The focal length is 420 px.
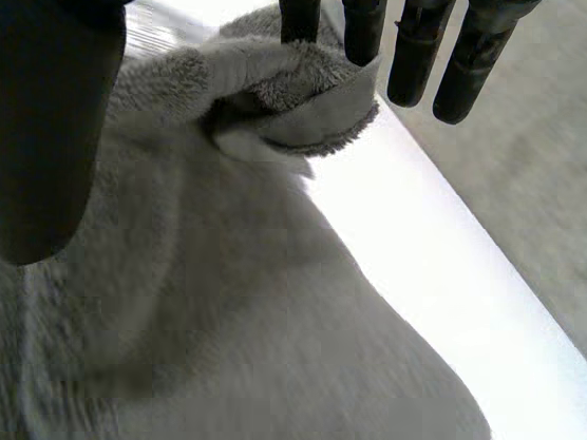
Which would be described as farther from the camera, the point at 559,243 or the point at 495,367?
the point at 559,243

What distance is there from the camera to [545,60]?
57.0cm

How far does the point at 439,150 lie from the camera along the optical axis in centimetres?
66.8

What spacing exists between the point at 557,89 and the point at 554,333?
32.5 cm

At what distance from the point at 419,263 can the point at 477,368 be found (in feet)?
0.339

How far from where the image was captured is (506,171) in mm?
609

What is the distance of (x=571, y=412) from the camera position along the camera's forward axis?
0.418 m

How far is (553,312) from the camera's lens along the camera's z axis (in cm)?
58.0

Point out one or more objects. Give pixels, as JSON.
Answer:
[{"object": "towel", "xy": [214, 308]}]

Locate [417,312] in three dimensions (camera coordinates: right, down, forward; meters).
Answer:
(0.101, 0.076, 0.343)

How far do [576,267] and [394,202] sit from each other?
0.982 feet

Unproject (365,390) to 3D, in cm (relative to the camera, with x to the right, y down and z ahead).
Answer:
(3.4, 8.1, 19.9)

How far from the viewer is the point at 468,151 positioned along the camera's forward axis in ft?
2.105

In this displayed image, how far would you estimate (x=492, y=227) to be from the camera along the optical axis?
0.624 metres

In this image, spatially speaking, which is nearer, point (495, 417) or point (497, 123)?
point (495, 417)

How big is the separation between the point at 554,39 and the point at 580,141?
144 mm

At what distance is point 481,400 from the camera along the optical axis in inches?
12.58

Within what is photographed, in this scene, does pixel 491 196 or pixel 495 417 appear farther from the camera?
pixel 491 196
